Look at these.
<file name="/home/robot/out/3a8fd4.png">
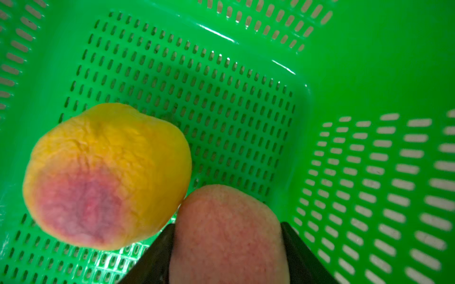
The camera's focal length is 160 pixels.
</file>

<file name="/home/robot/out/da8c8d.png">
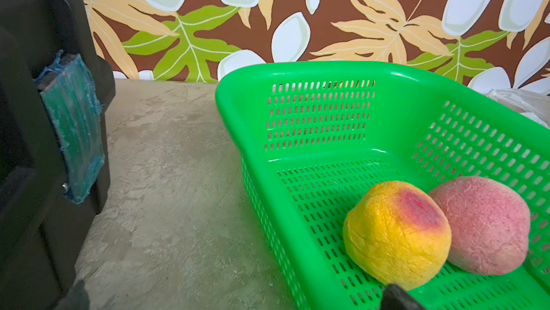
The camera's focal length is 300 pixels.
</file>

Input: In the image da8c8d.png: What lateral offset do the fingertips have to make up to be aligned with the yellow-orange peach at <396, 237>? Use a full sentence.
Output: To be in line with the yellow-orange peach at <396, 237>, the fingertips should slide 10.5 cm right.
